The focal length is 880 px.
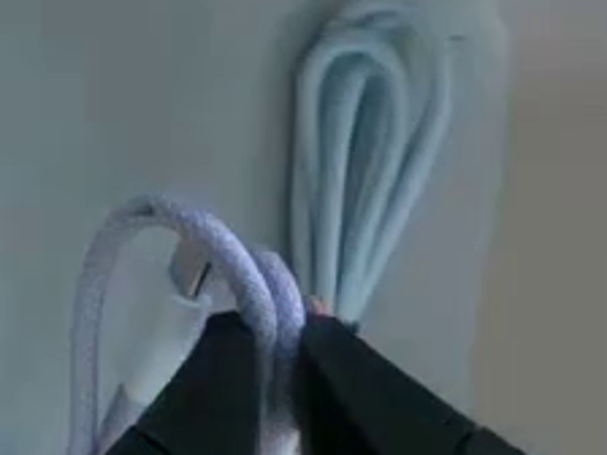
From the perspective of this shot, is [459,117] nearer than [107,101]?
No

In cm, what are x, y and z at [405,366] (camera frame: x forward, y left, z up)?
(18.3, -2.0, -2.8)

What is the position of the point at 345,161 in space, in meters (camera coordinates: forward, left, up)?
(0.157, -0.007, 0.012)

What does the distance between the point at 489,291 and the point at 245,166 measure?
0.202 ft

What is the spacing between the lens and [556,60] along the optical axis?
15.8cm

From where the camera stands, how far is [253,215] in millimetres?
156

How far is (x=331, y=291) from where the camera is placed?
0.161m

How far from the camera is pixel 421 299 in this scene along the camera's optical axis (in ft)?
0.585

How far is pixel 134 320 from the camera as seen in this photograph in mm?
148

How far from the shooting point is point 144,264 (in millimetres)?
147

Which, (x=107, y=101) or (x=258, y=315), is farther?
(x=107, y=101)

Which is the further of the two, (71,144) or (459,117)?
(459,117)

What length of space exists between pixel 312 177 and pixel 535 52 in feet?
0.148

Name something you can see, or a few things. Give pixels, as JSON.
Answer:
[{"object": "pale lavender cable", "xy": [220, 247]}]

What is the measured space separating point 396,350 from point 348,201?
0.121ft

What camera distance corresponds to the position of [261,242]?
0.158m

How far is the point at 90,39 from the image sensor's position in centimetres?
13.2

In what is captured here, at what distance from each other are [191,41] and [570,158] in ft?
0.237
